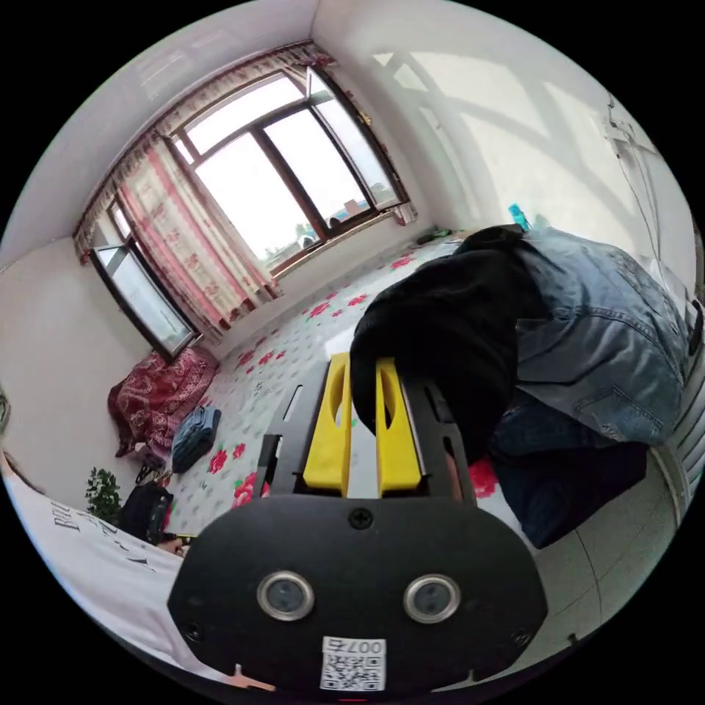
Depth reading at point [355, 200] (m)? 2.10 meters
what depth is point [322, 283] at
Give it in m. 2.28 meters
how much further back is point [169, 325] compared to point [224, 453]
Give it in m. 0.93 meters
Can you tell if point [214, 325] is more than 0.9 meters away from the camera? yep
